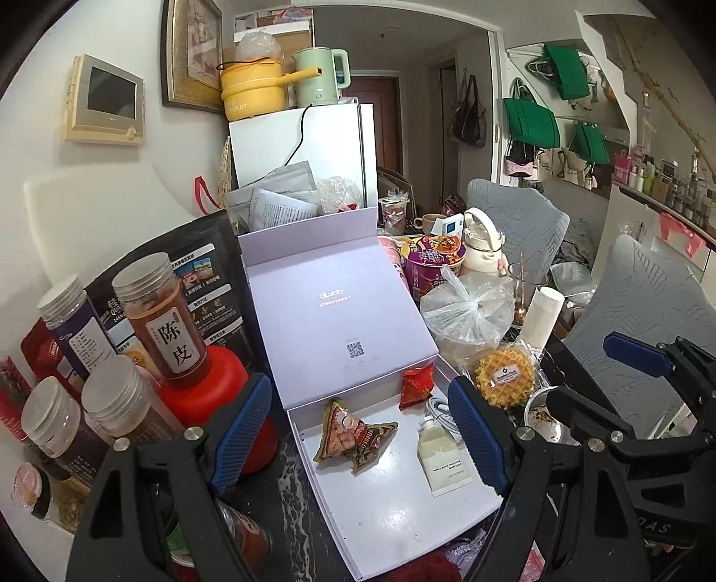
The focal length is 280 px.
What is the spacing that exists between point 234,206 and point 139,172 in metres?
0.231

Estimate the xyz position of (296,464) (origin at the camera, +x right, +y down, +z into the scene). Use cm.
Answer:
(-7.7, 20.7, 30.2)

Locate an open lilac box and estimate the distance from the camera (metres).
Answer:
(402, 514), 0.239 metres

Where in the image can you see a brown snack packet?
(351, 437)

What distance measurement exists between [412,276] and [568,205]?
2067 mm

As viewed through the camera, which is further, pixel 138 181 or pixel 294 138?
pixel 294 138

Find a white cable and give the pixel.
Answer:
(440, 409)

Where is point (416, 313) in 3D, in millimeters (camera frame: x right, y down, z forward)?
(88, 15, 397)

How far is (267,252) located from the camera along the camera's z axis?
399 mm

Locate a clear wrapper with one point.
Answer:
[505,378]

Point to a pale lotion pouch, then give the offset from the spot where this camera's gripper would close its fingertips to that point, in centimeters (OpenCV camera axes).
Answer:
(440,461), offset (10.1, 15.5, 14.7)

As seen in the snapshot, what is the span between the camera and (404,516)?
0.236 metres

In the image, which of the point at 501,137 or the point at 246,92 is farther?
the point at 501,137

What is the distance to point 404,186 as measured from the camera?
1069mm

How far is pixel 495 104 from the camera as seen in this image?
1.333m

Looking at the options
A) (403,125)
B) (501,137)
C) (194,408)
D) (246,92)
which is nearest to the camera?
(194,408)

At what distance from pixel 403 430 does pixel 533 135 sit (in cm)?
189.9

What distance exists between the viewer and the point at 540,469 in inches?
2.09

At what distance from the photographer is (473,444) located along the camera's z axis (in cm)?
8.2

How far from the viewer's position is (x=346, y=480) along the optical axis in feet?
0.918

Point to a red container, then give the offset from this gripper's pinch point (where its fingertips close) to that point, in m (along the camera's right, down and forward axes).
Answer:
(210, 395), offset (-0.136, 0.051, 0.089)

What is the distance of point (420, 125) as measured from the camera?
2.807 metres

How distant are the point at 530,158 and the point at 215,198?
1.934m
